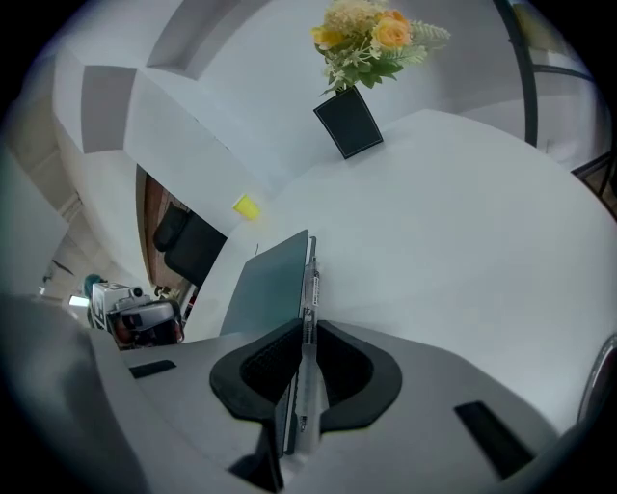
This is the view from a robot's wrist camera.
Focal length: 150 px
Ranking pixel (270, 366) and pixel (326, 139) by distance from the camera, which comes out farther?
Answer:
Pixel (326, 139)
Which one's further back, pixel (202, 232) or pixel (415, 233)?
Answer:
Pixel (202, 232)
How far off is pixel (252, 277) from whoever took this picture, in cm?
Answer:
20.3 cm
what depth is pixel (373, 128) at
I need it in cm.
Answer:
21.3 cm
At what distance from the camera does pixel (235, 216) appear, in cm?
Answer:
58.3 cm
Straight-line distance, pixel (373, 128) to pixel (270, 366), in cm?
Answer:
35.8 cm
